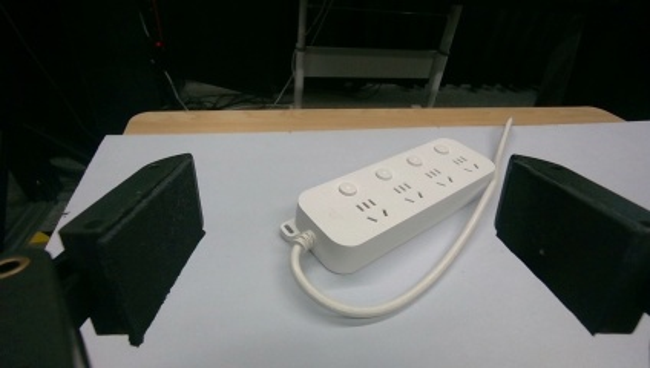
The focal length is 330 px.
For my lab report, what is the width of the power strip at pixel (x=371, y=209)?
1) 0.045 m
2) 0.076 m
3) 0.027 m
2) 0.076 m

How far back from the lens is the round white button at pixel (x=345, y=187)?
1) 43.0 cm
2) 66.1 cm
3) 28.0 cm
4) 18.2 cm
3) 28.0 cm

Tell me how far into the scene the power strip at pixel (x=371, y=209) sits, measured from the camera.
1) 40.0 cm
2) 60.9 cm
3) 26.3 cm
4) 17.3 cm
3) 26.3 cm

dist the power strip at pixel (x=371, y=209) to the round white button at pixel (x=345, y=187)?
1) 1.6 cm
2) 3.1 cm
2) 3.1 cm

